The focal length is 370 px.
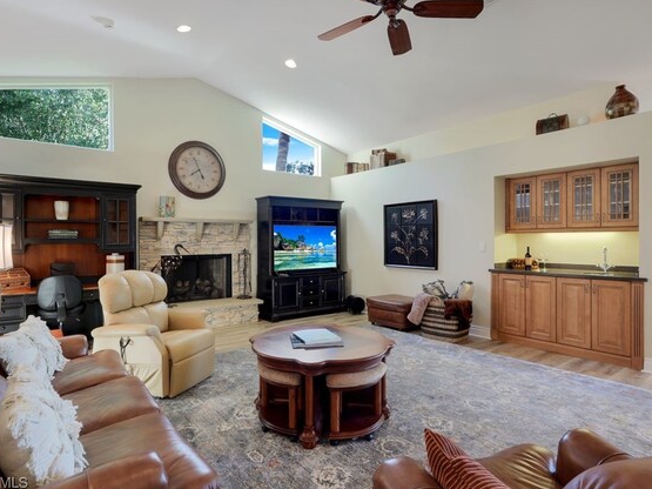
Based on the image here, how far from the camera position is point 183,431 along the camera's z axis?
251cm

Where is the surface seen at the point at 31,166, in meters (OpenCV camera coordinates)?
(-3.69, -0.98, 4.61)

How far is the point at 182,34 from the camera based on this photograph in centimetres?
424

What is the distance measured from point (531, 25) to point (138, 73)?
4.86m

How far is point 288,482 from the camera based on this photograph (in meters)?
1.98

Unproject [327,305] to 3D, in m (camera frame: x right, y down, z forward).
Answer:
(0.02, 1.08, 6.59)

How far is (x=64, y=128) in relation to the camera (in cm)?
489

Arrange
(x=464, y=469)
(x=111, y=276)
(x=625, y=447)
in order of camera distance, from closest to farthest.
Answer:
(x=464, y=469)
(x=625, y=447)
(x=111, y=276)

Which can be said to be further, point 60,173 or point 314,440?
point 60,173

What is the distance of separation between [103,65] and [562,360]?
6408 mm

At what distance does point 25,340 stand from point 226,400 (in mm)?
1481

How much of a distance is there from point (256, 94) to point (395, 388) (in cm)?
489

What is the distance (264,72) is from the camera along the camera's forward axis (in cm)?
524

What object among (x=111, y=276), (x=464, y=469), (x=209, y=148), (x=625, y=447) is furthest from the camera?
(x=209, y=148)

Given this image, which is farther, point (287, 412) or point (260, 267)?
point (260, 267)

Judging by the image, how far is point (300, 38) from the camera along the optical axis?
4.36 m

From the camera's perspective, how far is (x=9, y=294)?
396cm

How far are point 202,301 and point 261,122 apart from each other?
3.26m

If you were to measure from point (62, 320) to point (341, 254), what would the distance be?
4555mm

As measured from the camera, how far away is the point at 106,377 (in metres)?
2.26

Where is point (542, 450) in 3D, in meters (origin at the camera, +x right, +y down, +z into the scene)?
(0.88, 0.84, 1.52)

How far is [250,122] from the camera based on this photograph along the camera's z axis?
6.45 m

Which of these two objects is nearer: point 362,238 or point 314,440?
point 314,440
